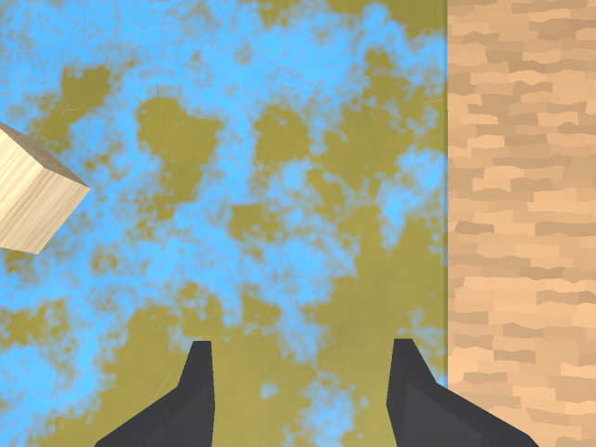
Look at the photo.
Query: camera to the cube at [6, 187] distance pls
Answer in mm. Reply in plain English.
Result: Roughly 252 mm from the viewpoint.
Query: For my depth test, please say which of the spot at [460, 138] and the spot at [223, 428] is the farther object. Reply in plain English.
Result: The spot at [460, 138] is the more distant one.
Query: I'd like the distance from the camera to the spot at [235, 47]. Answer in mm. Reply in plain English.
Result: I'd estimate 295 mm.
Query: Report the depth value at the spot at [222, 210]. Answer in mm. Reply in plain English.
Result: The spot at [222, 210] sits about 282 mm away.
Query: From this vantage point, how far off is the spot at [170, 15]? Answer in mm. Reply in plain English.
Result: About 303 mm from the camera.
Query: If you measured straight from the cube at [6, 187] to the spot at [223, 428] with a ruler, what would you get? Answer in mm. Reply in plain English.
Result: Somewhere around 147 mm.
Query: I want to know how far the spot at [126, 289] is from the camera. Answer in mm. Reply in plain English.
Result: It's roughly 283 mm from the lens.
